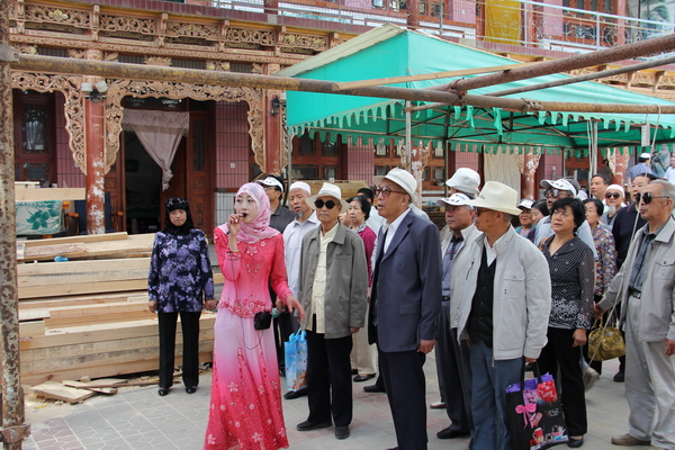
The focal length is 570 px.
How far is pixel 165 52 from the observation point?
34.5ft

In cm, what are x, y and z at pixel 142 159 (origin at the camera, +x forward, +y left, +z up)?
(1412, 486, 164)

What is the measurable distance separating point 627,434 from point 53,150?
1120 centimetres

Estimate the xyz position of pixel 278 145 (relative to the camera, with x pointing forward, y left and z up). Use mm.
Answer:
(11453, 1194, 1604)

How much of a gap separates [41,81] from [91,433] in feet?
24.9

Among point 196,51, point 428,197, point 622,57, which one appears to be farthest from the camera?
point 428,197

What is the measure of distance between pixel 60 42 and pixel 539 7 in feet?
40.4

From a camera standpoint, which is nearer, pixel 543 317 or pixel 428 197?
pixel 543 317

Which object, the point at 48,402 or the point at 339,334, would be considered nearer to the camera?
the point at 339,334

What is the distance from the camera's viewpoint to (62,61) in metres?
2.91

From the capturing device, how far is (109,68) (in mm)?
2982

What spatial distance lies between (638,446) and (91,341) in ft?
15.4

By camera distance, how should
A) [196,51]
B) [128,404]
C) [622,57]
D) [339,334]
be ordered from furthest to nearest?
[196,51], [128,404], [339,334], [622,57]

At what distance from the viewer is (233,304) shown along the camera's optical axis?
3822mm

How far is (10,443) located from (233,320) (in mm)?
1453

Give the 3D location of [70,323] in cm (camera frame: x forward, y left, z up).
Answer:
(577, 272, -100)

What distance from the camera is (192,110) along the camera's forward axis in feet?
41.7

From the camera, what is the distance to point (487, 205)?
3461 millimetres

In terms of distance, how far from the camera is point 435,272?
351 cm

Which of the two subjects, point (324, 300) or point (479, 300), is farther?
point (324, 300)

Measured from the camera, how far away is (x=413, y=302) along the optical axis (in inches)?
139

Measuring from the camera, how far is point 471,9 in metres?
14.7

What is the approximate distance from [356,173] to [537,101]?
32.2 ft
